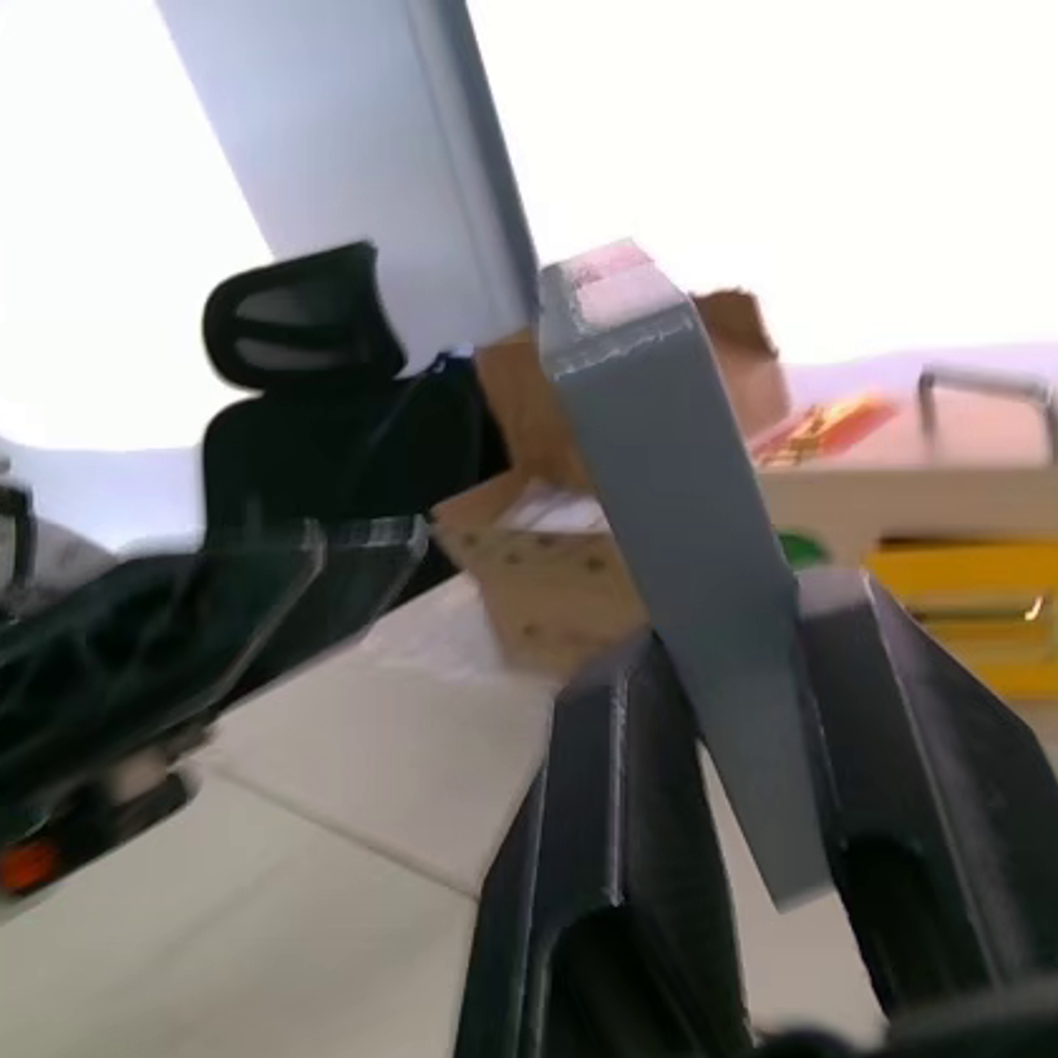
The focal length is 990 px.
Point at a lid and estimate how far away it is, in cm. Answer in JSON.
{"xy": [688, 557], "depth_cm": 9.5}
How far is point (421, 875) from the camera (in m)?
0.431
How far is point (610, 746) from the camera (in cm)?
8.2
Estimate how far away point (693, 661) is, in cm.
9.9
